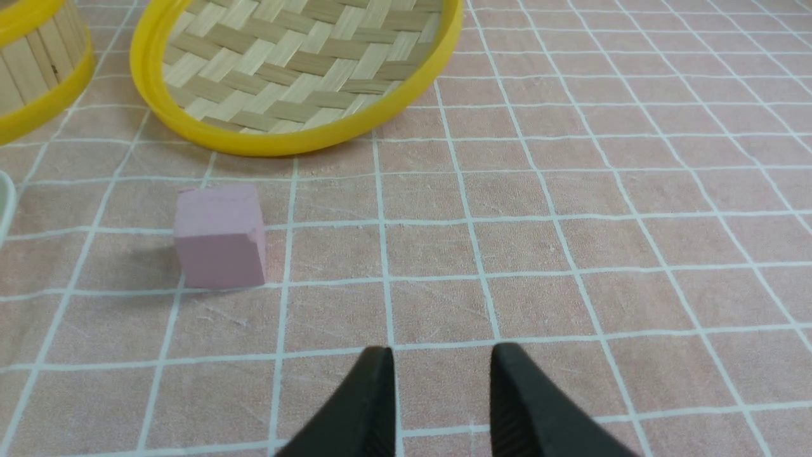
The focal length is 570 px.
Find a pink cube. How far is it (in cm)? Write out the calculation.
Location: (219, 235)
Opposite edges: (216, 187), (223, 288)
Apparent span = √((223 − 216)² + (288 − 187)²) = 101 px
True span ≈ 4.7 cm
Distance from the camera = focal length × true span / apparent span = 570 × 4.7 / 101 = 26.5 cm
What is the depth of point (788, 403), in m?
0.238
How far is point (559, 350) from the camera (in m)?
0.253
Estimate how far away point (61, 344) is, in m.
0.244
